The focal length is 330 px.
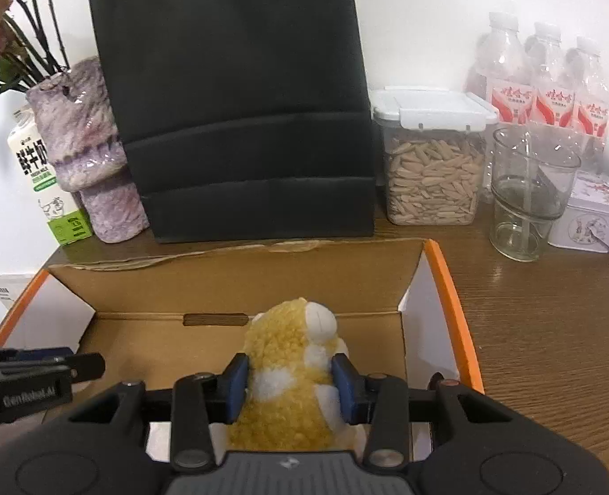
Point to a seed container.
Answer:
[432, 162]

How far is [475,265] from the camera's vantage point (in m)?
0.28

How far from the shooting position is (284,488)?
4.4 cm

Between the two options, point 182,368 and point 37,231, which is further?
point 37,231

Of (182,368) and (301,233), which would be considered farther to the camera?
(301,233)

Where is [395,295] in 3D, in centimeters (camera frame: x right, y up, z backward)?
(6.6, -3.4, -23.1)

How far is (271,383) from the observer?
0.383ft

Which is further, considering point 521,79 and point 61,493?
point 521,79

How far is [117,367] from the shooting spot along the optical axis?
0.23m

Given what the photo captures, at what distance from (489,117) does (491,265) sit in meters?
0.14

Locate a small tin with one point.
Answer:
(588, 216)

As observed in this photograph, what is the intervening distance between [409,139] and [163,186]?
0.835ft

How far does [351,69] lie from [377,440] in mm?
254

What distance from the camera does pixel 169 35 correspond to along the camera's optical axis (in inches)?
9.35

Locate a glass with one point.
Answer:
[526,193]

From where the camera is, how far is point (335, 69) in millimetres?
238

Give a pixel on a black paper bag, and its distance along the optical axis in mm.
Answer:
[228, 109], 279 mm

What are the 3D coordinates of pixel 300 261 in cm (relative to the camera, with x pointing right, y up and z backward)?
(-0.2, -0.9, -21.8)

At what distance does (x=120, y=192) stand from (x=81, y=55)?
215 mm

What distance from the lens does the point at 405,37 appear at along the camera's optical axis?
1.001 feet

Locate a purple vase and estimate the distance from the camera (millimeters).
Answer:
[90,158], 315 millimeters

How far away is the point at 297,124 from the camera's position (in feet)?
0.91
